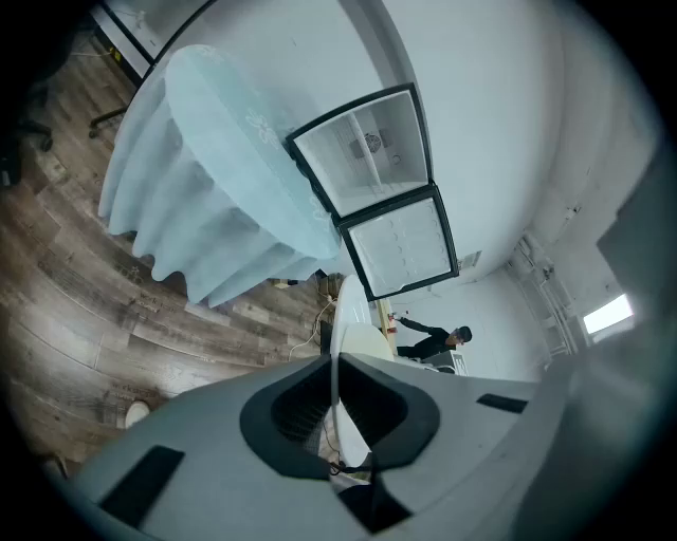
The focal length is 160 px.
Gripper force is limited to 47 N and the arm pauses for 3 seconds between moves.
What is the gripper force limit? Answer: 47 N
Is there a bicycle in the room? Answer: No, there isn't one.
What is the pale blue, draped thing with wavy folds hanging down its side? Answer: A tablecloth on a table
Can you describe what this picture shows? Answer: A fisheye view from a gripper shows a room with a wood-look floor, a cloth-covered table, a black-edged open unit with a pale interior, and a person in dark clothes in the background.
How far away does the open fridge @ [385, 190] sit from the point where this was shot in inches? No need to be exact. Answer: About 25in
